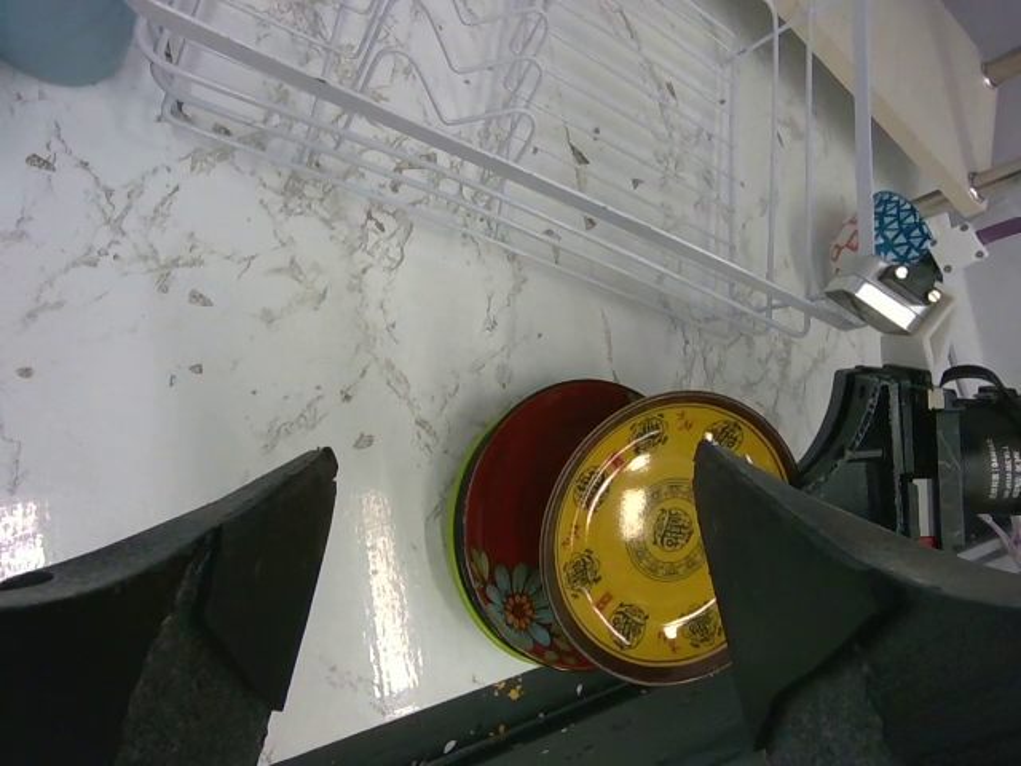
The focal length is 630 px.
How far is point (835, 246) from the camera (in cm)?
51.9
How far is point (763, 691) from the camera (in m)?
0.107
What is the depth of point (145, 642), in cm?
7.5
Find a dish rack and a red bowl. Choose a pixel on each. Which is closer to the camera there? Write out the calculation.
Dish rack: pixel (562, 131), depth: about 42.6 cm
Red bowl: pixel (522, 458), depth: about 33.6 cm
Comparison: 33.6 < 42.6
Closer to the camera: red bowl
